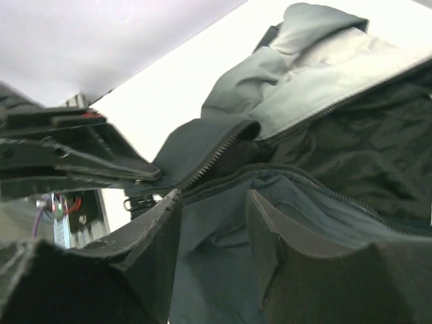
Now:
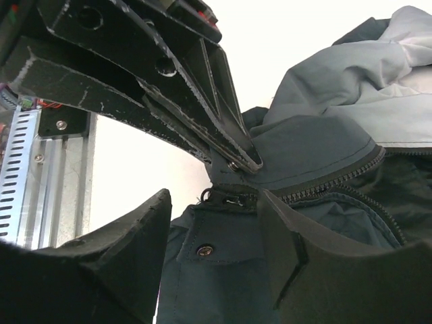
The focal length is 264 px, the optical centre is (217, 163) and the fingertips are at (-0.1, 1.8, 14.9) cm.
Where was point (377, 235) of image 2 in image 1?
[302, 190]
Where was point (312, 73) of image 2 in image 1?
[218, 99]
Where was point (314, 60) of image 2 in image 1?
[214, 91]
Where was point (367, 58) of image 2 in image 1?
[248, 70]
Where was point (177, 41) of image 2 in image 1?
[73, 136]
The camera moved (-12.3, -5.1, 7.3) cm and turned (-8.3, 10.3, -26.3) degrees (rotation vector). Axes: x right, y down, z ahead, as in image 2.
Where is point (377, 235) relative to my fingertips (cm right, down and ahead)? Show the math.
Match in image 1: (302, 190)
Lens distortion: small
Without the rotation = (302, 190) rotated by (8.3, -10.3, 26.3) degrees = (242, 175)
Shift in x = 242 − 377 = -135 px
Pixels from centre = 242 − 217 = 25 px
Depth = (focal length × move right − pixels from centre × move ahead) / shift = (264 × (-12.3) − 25 × 7.3) / (-135) = (-3247.2 − 182.5) / (-135) = -3429.7 / (-135) = 25.4 cm
Right of the camera ≈ 15.7 cm
Down from the camera ≈ 7.0 cm
From the fingertips = (right, down, depth) − fingertips = (15.7, 7.0, 25.4) − (-0.1, 1.8, 14.9) = (15.8, 5.2, 10.5) cm
Between the fingers? no
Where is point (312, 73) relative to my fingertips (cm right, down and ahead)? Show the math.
Match in image 1: (218, 99)
Lens distortion: small
Without the rotation = (218, 99) rotated by (8.3, -10.3, 26.3) degrees = (210, 54)
Shift in x = 210 − 312 = -102 px
Pixels from centre = 210 − 217 = -7 px
Depth = (focal length × move right − pixels from centre × move ahead) / shift = (264 × (-12.3) − (-7) × 7.3) / (-102) = (-3247.2 − (-51.1)) / (-102) = -3196.1 / (-102) = 31.3 cm
Right of the camera ≈ 11.4 cm
Down from the camera ≈ -10.9 cm
From the fingertips = (right, down, depth) − fingertips = (11.4, -10.9, 31.3) − (-0.1, 1.8, 14.9) = (11.5, -12.7, 16.4) cm
Between the fingers? no
